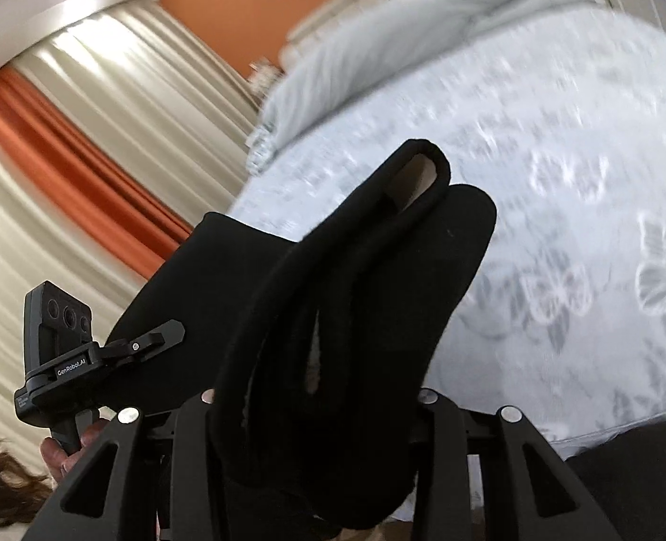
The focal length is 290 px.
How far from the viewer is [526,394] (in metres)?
0.178

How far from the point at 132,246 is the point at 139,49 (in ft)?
5.175

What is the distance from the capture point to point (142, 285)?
4.364ft

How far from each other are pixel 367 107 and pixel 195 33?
2.235 meters

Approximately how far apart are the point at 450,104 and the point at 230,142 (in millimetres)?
1812

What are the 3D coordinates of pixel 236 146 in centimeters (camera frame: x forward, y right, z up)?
(194.6, -71.6, 92.7)

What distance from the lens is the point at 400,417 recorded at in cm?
6.8

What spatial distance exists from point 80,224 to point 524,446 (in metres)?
1.716

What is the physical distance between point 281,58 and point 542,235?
7.167 ft

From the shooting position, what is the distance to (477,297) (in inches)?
10.32

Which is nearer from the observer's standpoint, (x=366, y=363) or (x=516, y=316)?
(x=366, y=363)

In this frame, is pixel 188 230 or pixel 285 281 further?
pixel 188 230

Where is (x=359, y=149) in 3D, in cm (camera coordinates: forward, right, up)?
(65.7, 6.5, 28.9)

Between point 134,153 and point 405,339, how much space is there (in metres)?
1.895

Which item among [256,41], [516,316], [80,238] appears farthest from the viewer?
[256,41]

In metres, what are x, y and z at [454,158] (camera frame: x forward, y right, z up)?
(0.410, 0.194, 0.176)

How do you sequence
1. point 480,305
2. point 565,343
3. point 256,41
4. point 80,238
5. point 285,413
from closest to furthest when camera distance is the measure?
point 285,413
point 565,343
point 480,305
point 80,238
point 256,41

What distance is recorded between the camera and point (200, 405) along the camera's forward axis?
0.074 metres

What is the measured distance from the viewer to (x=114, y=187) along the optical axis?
4.047 feet

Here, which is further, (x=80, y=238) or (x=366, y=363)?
(x=80, y=238)

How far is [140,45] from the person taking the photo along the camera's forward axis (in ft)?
4.383

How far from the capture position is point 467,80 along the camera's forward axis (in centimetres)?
54.1

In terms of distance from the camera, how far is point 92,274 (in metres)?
1.109
